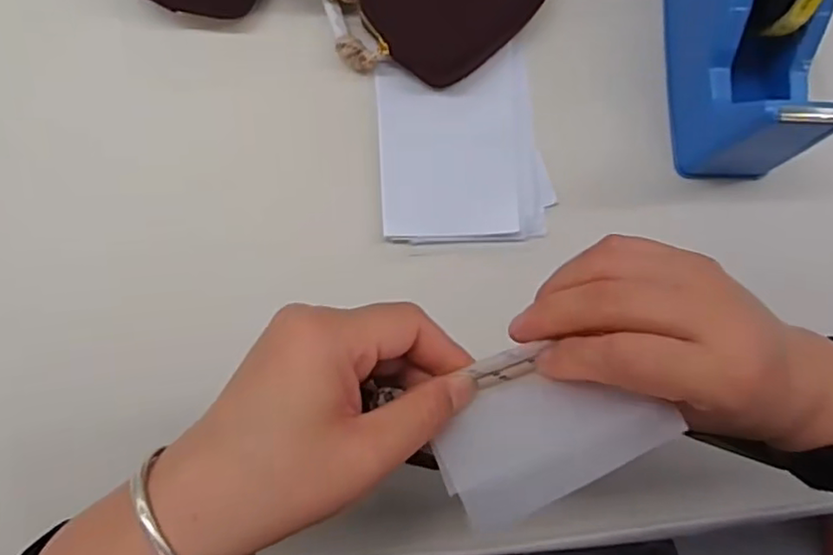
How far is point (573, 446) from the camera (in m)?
0.241
